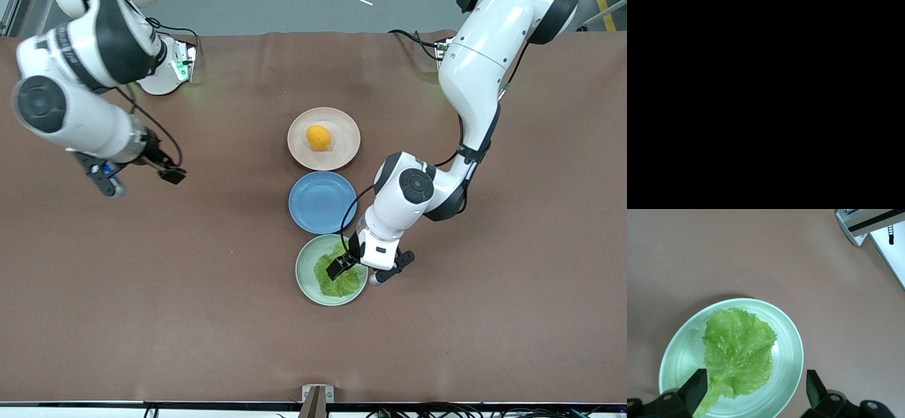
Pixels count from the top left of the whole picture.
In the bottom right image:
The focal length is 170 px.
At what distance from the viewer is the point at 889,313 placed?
0.386m

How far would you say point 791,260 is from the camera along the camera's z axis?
0.263 meters

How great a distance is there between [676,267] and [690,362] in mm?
117

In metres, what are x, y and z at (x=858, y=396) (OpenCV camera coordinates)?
(0.206, 0.183, 0.376)

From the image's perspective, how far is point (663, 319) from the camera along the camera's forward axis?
20.1cm

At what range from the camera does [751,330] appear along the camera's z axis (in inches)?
8.44

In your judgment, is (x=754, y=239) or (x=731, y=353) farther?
(x=754, y=239)

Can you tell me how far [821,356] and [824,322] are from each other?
63 mm

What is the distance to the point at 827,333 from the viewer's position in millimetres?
314

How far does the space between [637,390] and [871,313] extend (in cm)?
42.3

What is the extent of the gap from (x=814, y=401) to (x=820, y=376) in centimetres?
21.5

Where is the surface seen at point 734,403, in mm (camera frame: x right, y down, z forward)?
(-48, 127, 242)

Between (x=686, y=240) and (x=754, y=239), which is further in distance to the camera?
(x=754, y=239)

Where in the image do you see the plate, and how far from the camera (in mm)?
[790, 339], 261 mm

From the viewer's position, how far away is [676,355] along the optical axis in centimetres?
19.4

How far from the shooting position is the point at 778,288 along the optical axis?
259 mm

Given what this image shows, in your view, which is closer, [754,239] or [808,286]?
[754,239]
